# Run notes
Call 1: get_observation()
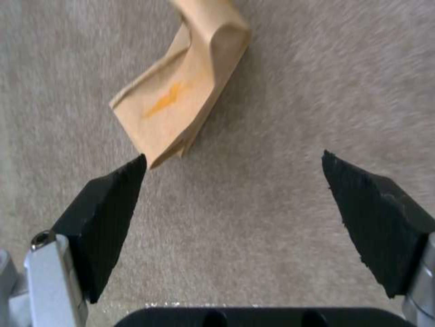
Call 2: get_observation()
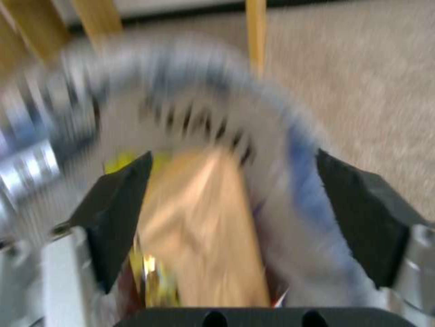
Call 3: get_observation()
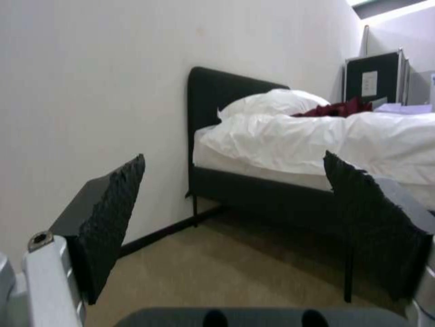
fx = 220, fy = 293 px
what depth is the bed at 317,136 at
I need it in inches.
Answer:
Approx. 36.1 in.
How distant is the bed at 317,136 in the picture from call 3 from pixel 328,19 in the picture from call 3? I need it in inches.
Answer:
Approx. 118.9 in.
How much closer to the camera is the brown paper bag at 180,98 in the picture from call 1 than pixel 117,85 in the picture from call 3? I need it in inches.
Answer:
36.6 in.
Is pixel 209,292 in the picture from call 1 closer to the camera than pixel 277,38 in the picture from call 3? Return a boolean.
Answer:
True
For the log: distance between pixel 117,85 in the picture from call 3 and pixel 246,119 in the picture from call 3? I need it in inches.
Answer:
Approx. 27.6 in.
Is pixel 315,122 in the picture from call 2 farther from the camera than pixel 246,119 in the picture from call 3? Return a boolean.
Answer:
False
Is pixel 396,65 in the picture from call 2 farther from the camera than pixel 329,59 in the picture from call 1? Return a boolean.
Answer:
True
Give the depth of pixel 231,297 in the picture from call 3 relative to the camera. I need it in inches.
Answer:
Approx. 37.0 in.
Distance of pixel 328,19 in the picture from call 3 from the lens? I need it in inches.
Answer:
Approx. 127.6 in.
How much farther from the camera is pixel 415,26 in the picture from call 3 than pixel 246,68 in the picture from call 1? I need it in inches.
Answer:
149.3 in.
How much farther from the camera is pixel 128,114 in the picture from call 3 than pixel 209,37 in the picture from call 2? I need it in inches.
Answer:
11.2 in.
